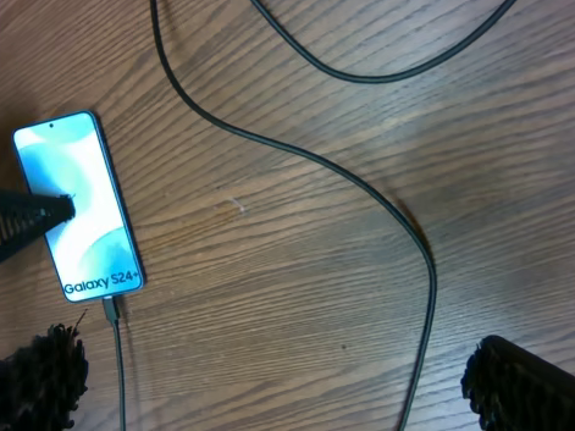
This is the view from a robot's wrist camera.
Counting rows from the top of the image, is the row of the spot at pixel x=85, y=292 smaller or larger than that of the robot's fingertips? smaller
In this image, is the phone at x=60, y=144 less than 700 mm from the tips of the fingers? yes
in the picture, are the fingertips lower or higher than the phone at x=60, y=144 lower
